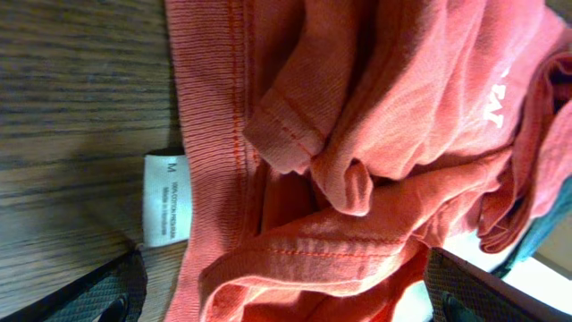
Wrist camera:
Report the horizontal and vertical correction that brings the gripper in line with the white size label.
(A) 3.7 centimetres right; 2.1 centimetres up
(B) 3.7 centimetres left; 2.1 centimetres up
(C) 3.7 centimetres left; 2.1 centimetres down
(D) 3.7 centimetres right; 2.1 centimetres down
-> B
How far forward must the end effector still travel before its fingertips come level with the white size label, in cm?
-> 0.6 centimetres
